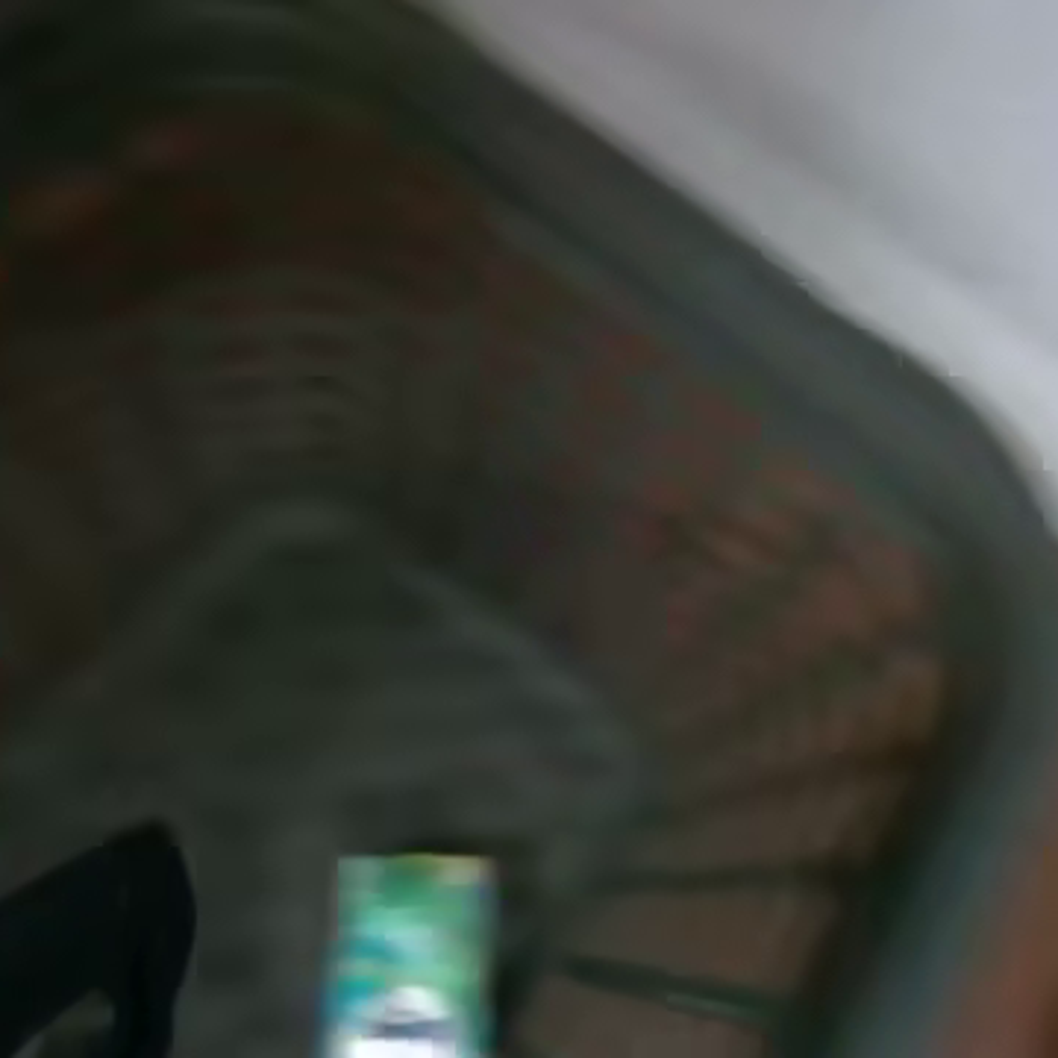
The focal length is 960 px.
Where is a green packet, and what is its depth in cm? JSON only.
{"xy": [409, 959], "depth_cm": 35.2}
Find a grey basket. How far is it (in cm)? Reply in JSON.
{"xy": [298, 436], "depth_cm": 38.9}
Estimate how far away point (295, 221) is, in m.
0.29
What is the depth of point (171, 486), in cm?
36.2
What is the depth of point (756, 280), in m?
0.25
